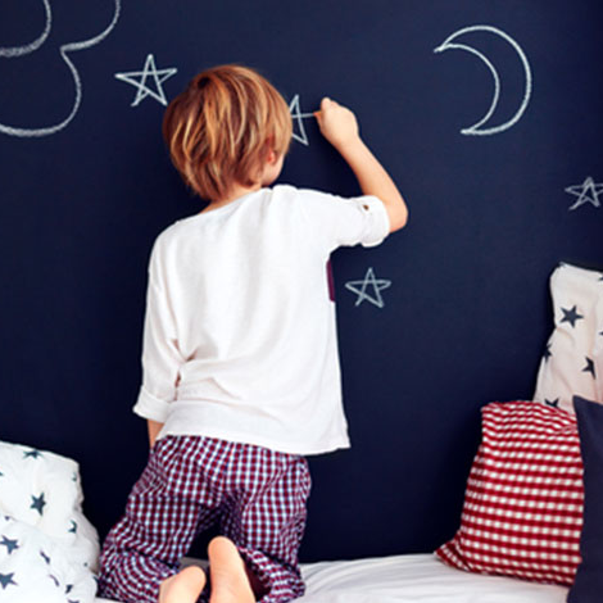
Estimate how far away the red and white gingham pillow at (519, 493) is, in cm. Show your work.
Edges: (511, 401), (511, 577)
Real size ≈ 31.2 cm
Size in pixels = 577 − 401 = 176 px
Focal length ≈ 880 px
Depth = focal length × real size / size in pixels = 880 × 31.2 / 176 = 156.0 cm
